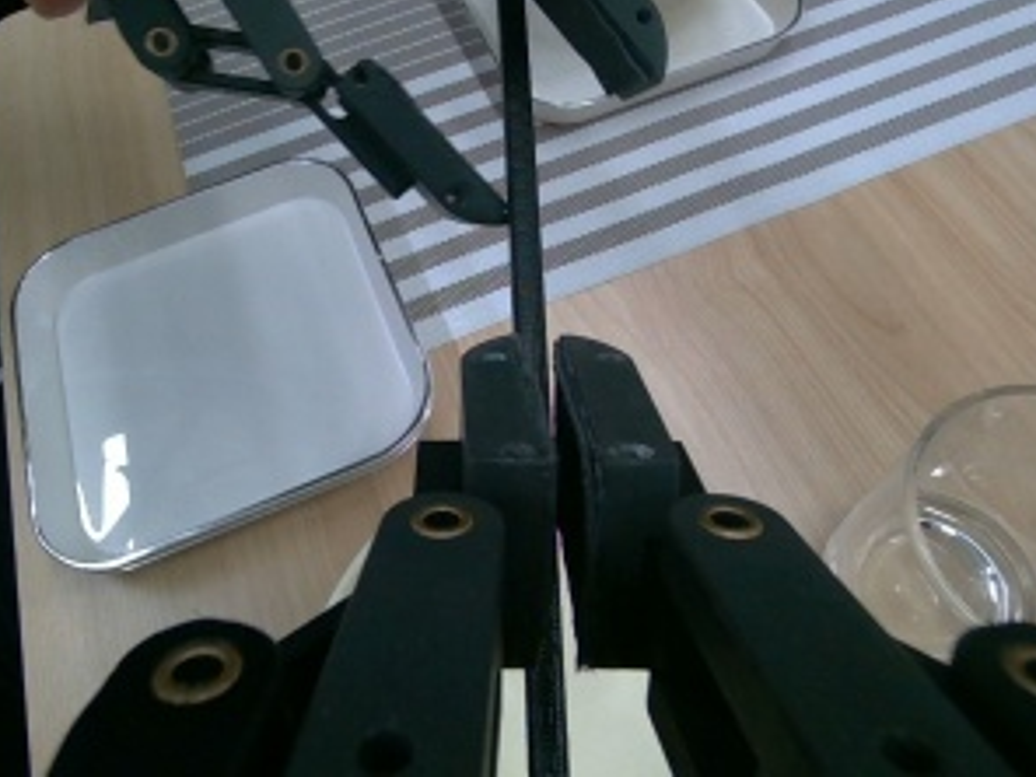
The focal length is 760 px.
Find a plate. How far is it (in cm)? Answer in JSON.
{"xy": [225, 362], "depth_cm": 31.4}
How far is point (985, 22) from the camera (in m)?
0.370
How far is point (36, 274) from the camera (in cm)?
32.6
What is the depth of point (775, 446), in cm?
28.1
